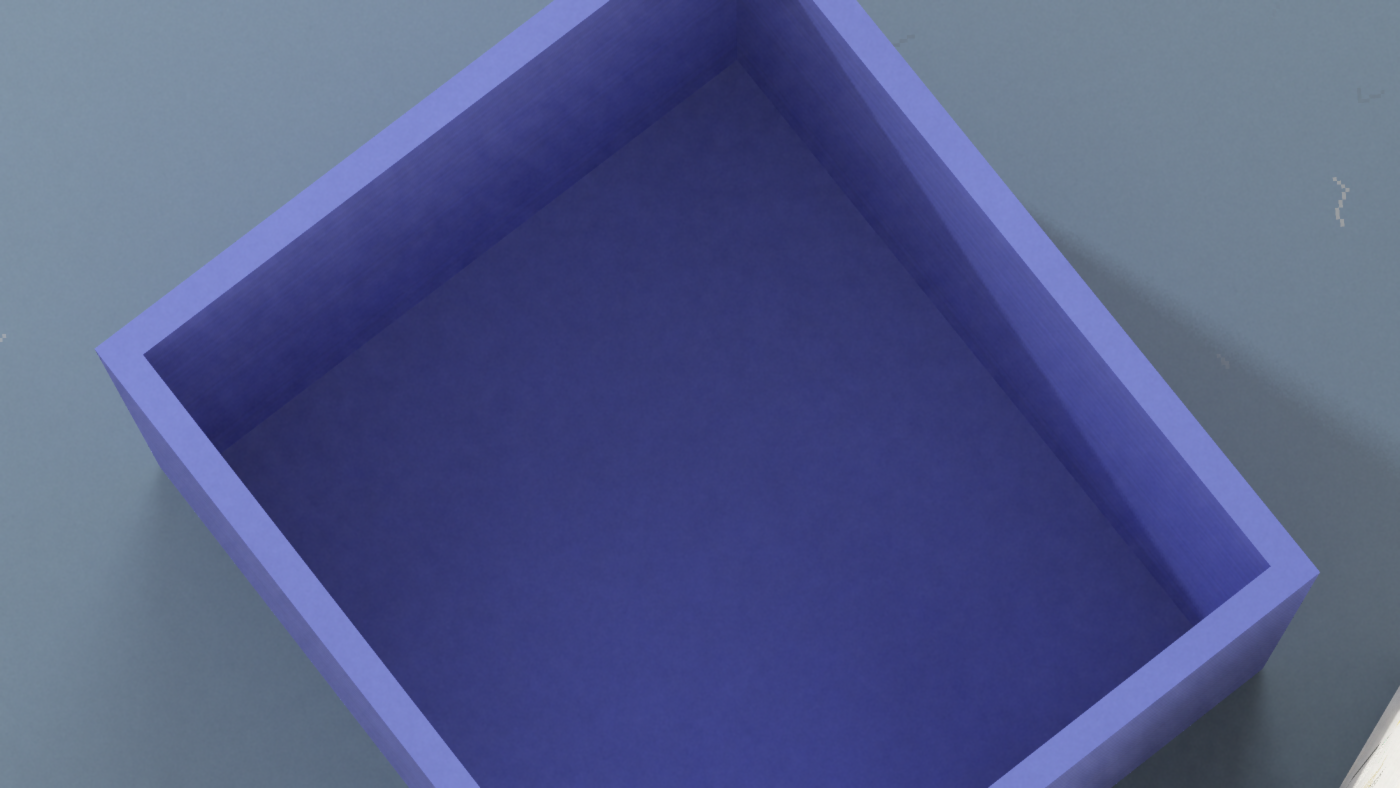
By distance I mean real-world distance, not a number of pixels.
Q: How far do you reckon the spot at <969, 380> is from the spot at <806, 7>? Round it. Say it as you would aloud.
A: eight centimetres
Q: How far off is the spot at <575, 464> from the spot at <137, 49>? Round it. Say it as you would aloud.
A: eight centimetres
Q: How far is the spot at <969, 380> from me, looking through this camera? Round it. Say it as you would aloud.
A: eighty-three centimetres
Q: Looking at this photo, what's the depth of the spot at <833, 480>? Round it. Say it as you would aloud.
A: eighty-two centimetres
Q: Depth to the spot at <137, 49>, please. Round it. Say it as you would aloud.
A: eighty-four centimetres
